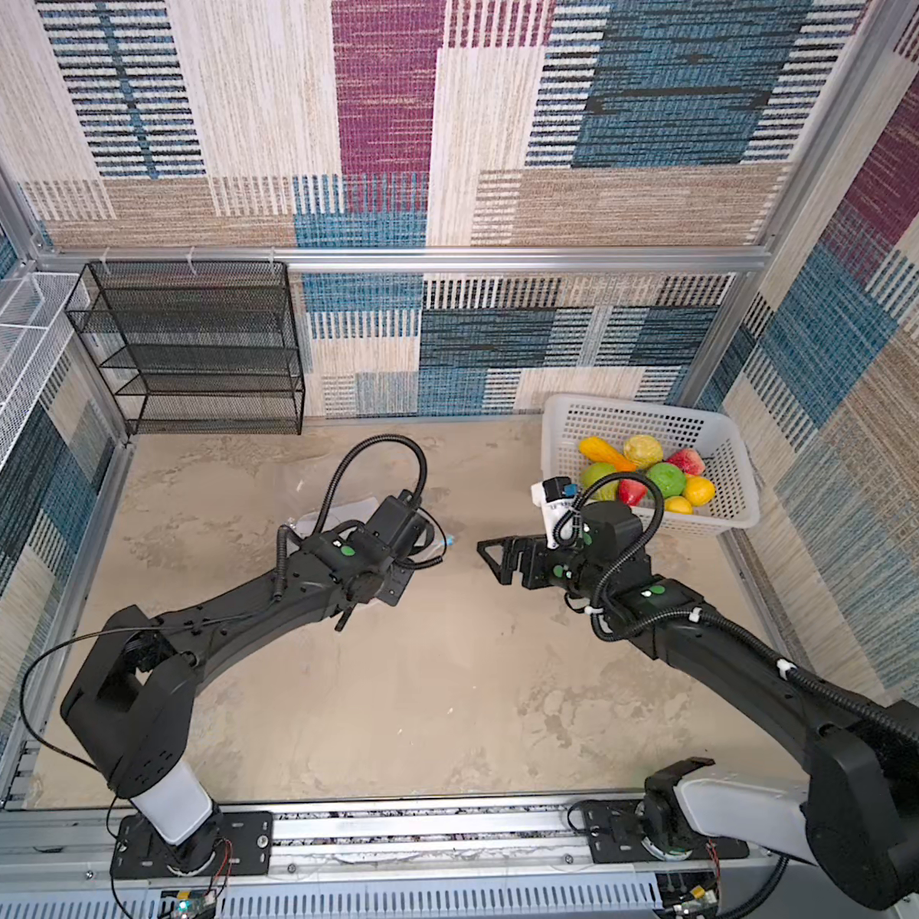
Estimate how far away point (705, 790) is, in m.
0.610
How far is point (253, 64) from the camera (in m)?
0.749
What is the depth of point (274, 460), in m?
1.162
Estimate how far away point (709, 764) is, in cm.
66.7
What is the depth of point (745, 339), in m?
1.038
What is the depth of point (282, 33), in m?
0.722
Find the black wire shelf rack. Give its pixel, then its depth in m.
(184, 347), 1.115 m
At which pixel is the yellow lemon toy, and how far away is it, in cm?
(698, 490), 104.2 cm
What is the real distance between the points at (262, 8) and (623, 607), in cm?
82.1
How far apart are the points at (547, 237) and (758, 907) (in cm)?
96.7
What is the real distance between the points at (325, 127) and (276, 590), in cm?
65.4
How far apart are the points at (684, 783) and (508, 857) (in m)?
0.247
